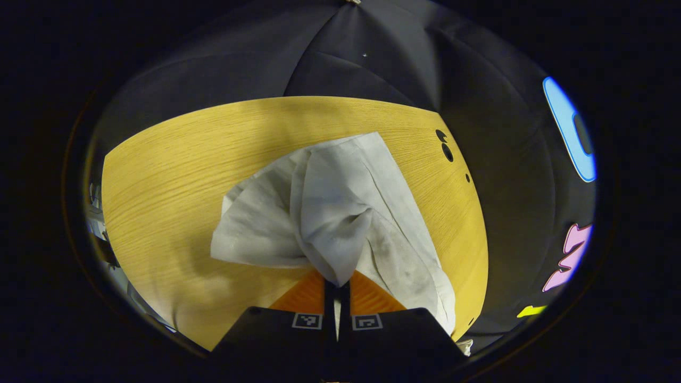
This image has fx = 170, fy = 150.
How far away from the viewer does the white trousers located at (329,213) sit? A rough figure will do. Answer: Around 15 centimeters.
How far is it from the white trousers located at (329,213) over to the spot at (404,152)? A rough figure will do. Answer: Somewhere around 18 centimeters.
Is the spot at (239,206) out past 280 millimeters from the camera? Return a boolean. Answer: false
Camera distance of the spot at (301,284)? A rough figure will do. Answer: Approximately 10 centimeters.
